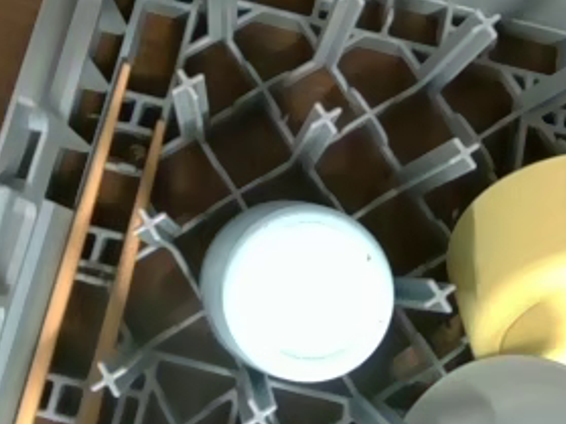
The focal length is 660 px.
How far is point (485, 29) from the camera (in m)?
0.261
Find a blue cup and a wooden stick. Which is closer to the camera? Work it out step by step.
Blue cup: pixel (297, 295), depth ≈ 21.3 cm
Wooden stick: pixel (120, 276), depth ≈ 29.6 cm
Compare the depths: 21.3 < 29.6
Answer: blue cup
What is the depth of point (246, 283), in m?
0.214
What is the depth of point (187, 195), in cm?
31.9
